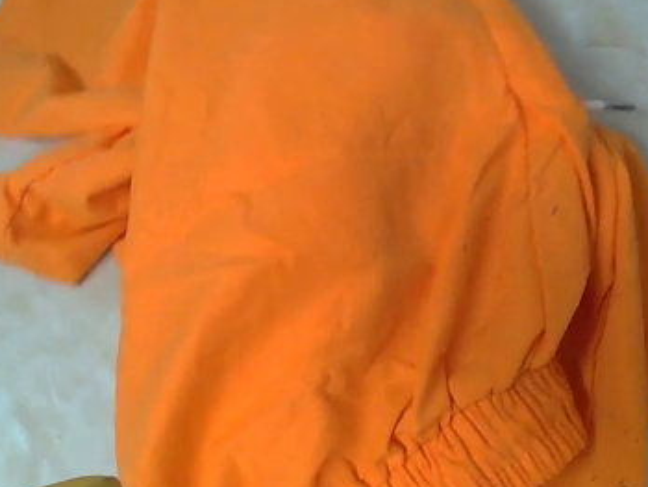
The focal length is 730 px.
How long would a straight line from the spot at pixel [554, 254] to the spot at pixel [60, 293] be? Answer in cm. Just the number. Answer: 24.2
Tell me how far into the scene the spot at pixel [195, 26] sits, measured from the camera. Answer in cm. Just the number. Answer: 33.6
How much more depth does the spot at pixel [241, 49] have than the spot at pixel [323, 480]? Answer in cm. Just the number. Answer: 5.3
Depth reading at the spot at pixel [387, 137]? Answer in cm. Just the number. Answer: 29.5
